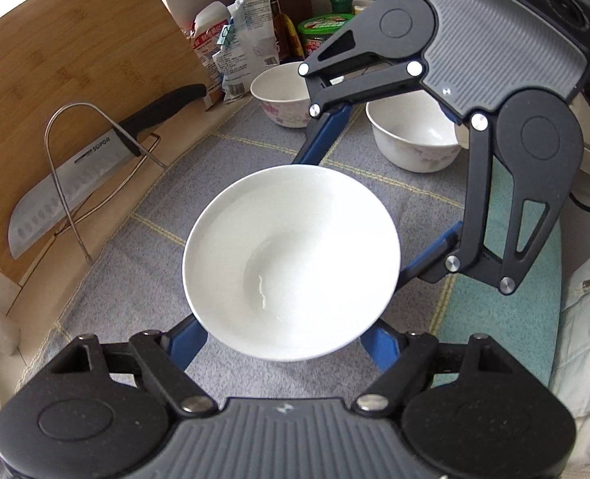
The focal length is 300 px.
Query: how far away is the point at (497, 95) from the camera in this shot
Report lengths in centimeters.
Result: Somewhere near 9.0 centimeters.
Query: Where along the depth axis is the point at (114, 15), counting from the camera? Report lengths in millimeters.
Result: Maybe 223 millimeters.
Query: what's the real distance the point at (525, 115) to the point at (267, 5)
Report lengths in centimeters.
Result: Looks like 40.9 centimeters.
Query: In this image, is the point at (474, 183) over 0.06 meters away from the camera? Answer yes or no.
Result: Yes.
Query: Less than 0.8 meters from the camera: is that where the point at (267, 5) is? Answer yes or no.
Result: Yes.
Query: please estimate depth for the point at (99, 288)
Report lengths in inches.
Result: Maybe 9.8 inches.
